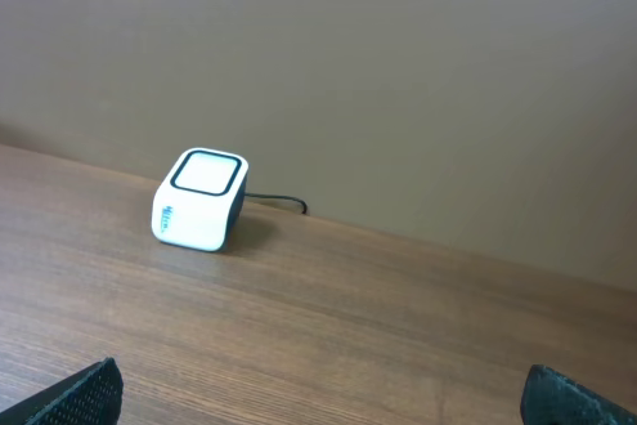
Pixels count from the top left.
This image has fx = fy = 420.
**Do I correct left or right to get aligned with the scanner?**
Confirmed: left.

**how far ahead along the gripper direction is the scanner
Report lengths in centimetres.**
Roughly 37.9 centimeters.

